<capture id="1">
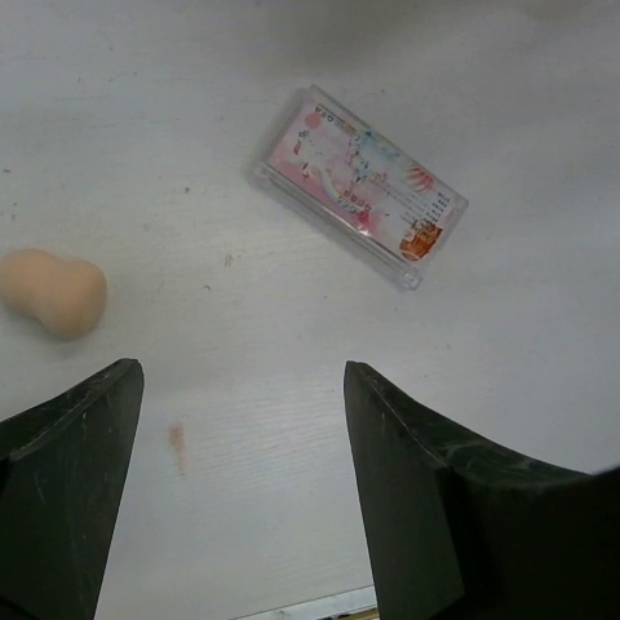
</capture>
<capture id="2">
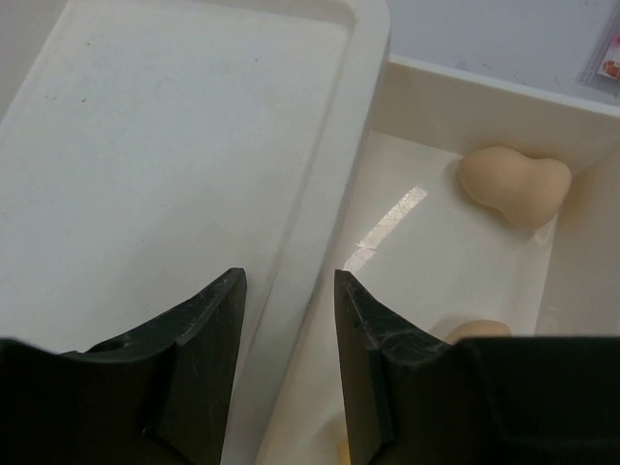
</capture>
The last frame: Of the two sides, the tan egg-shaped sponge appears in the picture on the right.
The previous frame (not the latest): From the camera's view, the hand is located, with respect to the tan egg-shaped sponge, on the right.
